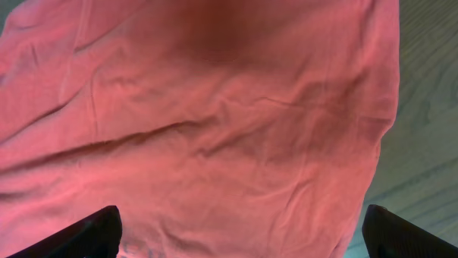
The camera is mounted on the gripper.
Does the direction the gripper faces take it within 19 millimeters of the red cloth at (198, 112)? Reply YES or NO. NO
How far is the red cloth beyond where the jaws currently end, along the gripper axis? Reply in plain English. Around 172 millimeters forward.
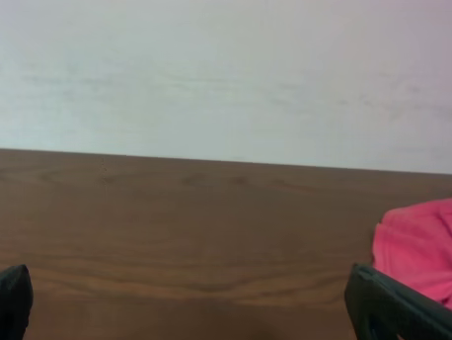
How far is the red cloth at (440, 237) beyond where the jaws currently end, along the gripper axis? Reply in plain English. Around 255 millimeters forward.
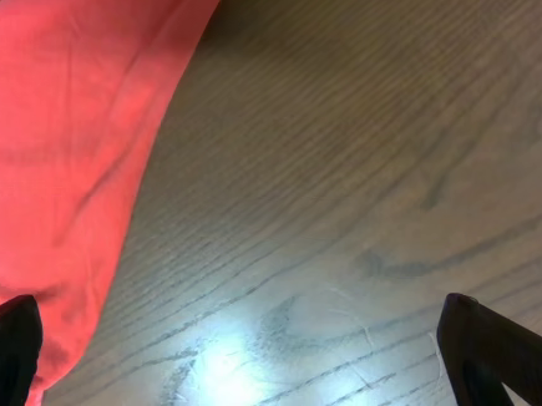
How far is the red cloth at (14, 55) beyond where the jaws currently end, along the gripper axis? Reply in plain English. Around 186 millimeters forward.
